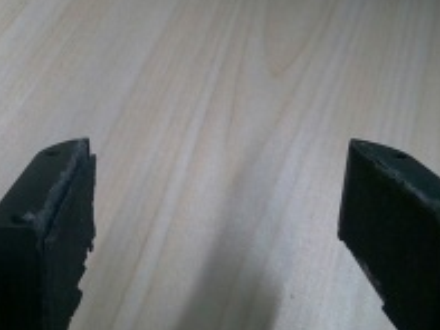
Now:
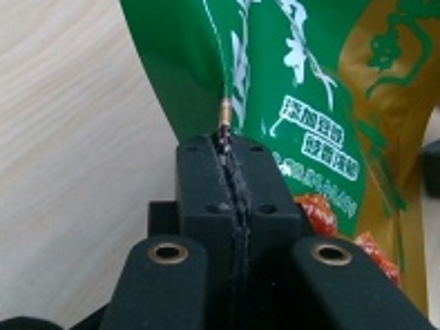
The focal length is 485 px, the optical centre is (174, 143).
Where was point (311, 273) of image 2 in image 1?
on the gripper
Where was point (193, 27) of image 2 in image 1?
out of view
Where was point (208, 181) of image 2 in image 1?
on the gripper
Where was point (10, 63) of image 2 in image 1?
out of view
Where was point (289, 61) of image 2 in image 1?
out of view
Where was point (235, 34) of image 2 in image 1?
out of view
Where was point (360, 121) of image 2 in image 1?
out of view
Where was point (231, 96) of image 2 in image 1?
out of view
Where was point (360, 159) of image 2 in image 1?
out of view
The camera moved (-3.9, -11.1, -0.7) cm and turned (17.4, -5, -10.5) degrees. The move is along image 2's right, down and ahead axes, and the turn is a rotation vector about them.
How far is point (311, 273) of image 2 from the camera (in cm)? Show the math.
Same point in image 1: it moves with the camera, so can't triangulate
Estimated depth: about 6.6 cm
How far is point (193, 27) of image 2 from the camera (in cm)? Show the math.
Same point in image 1: out of view, so can't triangulate
Estimated depth: about 11.9 cm
